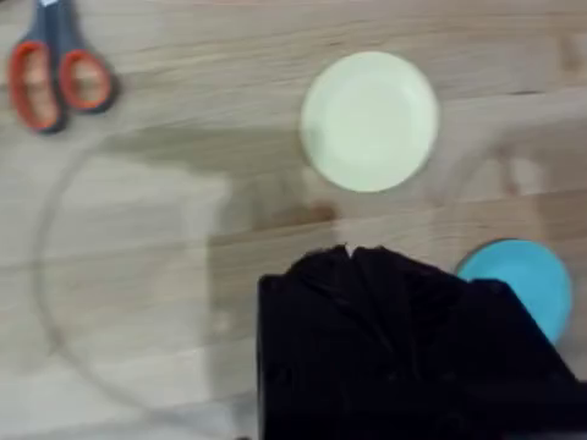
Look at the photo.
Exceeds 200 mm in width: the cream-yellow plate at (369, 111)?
No.

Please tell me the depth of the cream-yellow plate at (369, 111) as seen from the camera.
The camera is 14.9 in from the cream-yellow plate at (369, 111).

